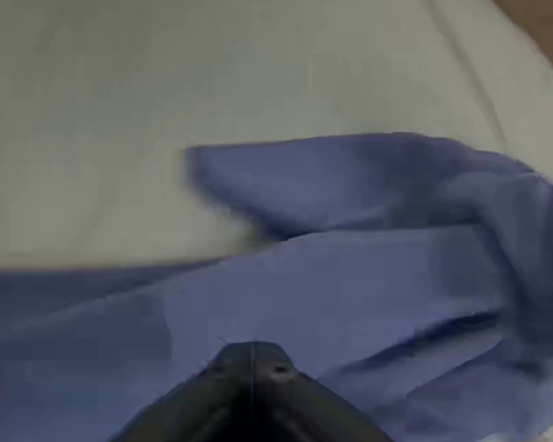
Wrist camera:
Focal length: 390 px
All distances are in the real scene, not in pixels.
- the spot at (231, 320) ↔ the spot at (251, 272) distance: 3 cm
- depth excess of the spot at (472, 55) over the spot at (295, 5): 9 cm
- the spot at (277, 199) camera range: 25 cm
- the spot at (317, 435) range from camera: 7 cm
